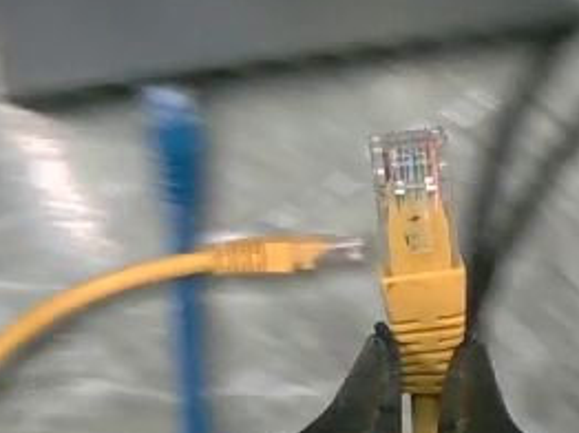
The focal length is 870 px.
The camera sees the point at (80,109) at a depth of twenty-seven centimetres.
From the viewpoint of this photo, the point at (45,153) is twenty-seven centimetres away.
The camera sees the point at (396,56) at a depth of twenty-six centimetres.
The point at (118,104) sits twenty-seven centimetres from the camera.
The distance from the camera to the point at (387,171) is thirteen centimetres.
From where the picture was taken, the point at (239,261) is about twenty-six centimetres away.
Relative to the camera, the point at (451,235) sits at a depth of thirteen centimetres.
